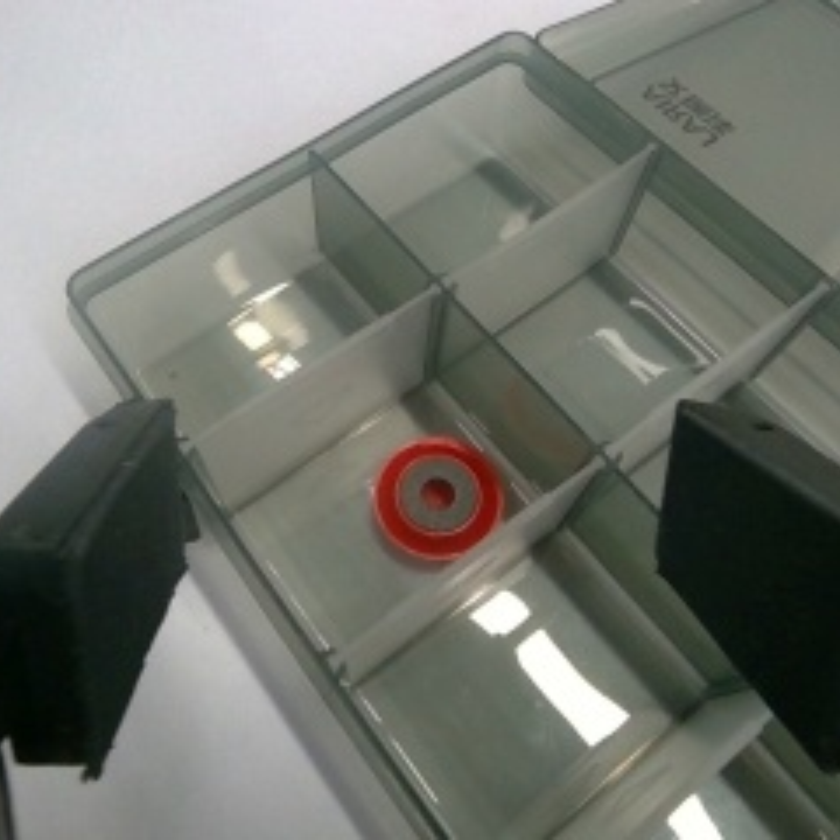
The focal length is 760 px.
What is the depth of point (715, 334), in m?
0.196
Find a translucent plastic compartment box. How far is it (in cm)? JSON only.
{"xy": [694, 201], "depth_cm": 17.3}
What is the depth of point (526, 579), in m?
0.171
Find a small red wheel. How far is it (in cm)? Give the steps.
Position in the image: (439, 488)
Opposite edges: (392, 543), (479, 456)
Size in pixels = sqrt((479 - 392)^2 + (543 - 456)^2) = 123 px
True size ≈ 2.9 cm
Distance = focal length * true size / size in pixels = 760 * 2.9 / 123 = 17.9 cm
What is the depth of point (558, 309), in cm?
20.1
